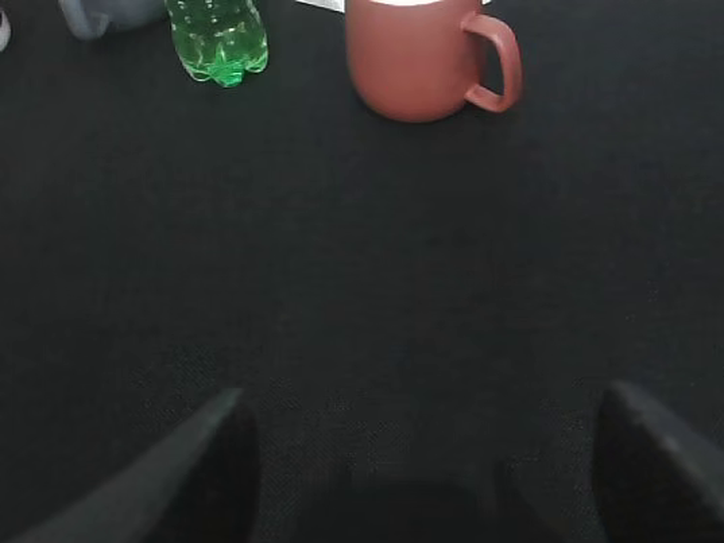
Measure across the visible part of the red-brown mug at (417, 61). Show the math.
True span ~ 9.1 cm
Endpoints: (347, 61), (521, 61)
Apparent span = 521 - 347 = 174 px
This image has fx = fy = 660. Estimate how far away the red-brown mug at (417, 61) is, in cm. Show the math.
Distance = focal length * true span / apparent span = 660 * 9.1 / 174 = 34.5 cm
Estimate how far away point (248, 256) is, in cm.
30.3
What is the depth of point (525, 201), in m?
0.314
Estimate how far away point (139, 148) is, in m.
0.346
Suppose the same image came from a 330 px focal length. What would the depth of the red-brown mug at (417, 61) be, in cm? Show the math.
Distance = focal length * true span / apparent span = 330 * 9.1 / 174 = 17.3 cm
